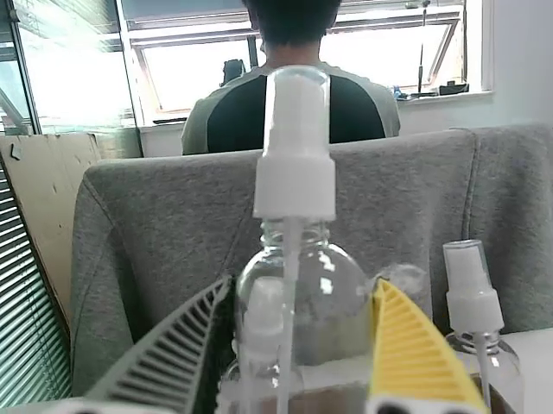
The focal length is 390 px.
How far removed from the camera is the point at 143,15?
7.525 feet

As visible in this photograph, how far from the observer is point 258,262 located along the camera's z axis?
0.12 metres

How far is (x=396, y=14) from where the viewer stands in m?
2.44

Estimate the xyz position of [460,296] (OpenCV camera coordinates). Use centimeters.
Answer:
(9.2, 4.5, 19.7)

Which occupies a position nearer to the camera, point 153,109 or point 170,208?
point 170,208

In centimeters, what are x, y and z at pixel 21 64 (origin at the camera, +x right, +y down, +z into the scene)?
(-76.7, -42.9, 116.3)

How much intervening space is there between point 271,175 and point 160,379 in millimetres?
56

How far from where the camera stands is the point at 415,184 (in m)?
0.37

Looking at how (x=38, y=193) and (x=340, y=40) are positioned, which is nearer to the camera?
(x=38, y=193)

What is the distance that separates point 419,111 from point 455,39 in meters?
0.59

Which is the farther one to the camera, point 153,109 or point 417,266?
point 153,109

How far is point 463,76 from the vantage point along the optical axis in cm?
253.9

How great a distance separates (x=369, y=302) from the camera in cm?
11.3

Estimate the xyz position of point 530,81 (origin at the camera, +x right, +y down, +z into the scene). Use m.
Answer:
(1.354, -0.678, 2.093)

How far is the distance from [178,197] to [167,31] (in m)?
2.29

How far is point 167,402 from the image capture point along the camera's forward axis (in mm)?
80

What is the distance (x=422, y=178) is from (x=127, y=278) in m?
0.30

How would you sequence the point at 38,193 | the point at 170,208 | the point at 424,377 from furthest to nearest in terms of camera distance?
the point at 38,193 → the point at 170,208 → the point at 424,377

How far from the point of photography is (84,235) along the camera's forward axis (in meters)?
0.37

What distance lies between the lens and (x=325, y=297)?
108 mm

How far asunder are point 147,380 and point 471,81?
278.8 cm

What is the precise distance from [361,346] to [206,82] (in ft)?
8.07

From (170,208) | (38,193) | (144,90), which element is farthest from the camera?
(144,90)
